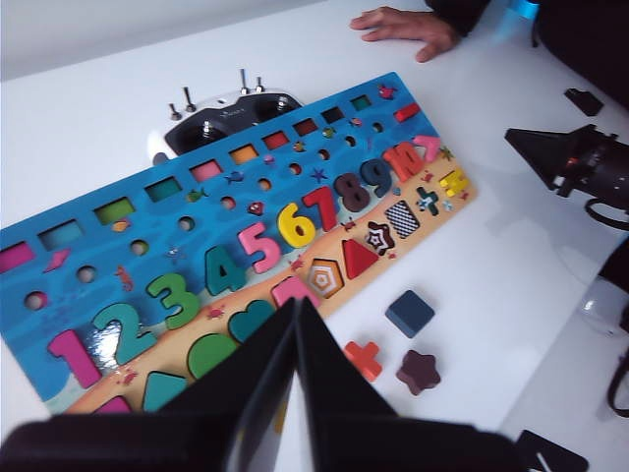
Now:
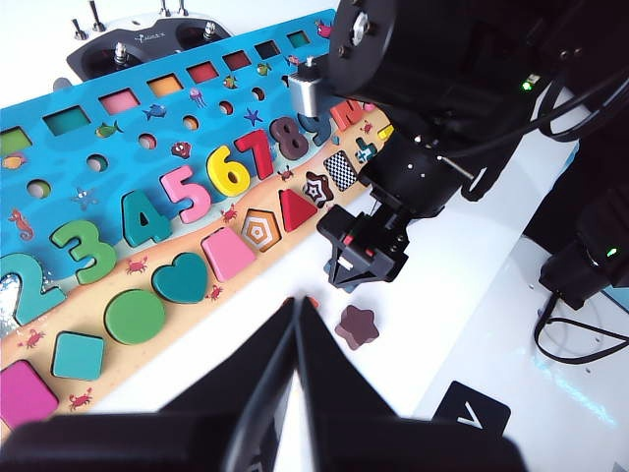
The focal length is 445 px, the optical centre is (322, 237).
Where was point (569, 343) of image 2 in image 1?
out of view
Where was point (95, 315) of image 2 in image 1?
[180, 356]
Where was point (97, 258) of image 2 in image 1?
[183, 306]
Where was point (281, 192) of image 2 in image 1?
[344, 241]
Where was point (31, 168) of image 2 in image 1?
[134, 231]
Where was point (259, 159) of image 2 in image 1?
[324, 213]
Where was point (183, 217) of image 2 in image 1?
[256, 268]
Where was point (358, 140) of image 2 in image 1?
[419, 189]
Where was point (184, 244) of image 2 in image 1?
[256, 292]
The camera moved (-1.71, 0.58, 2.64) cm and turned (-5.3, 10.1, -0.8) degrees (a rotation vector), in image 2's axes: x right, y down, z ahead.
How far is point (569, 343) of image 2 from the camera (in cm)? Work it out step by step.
In image 1: out of view, so can't triangulate
Depth by eye ≈ 49.7 cm
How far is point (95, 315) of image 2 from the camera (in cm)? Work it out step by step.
In image 1: (180, 356)
Lens distortion: small
With the camera's turn undone = (180, 356) rotated by (5.3, -10.1, 0.8) degrees = (90, 317)
Disparity in x = 90 − 95 = -5 px, too small to triangulate
Depth by eye ≈ 28.0 cm
